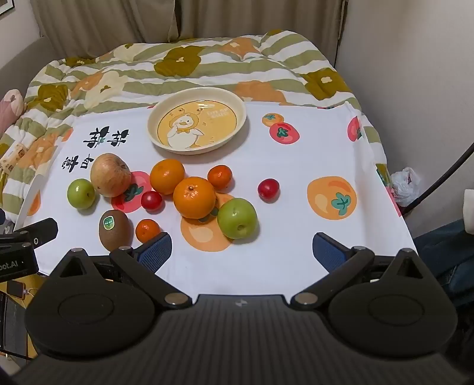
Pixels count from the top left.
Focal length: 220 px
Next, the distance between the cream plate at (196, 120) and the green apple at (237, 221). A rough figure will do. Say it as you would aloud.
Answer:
Two hundred fifty-one millimetres.
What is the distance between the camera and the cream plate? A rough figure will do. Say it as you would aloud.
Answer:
Four hundred thirty-two millimetres.
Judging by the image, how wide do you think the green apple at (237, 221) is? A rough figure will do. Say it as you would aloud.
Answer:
Fifty-one millimetres.
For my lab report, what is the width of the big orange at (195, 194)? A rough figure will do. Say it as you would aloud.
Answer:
Fifty-eight millimetres.
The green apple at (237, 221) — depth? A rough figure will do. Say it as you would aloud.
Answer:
Two hundred seventy-one millimetres.
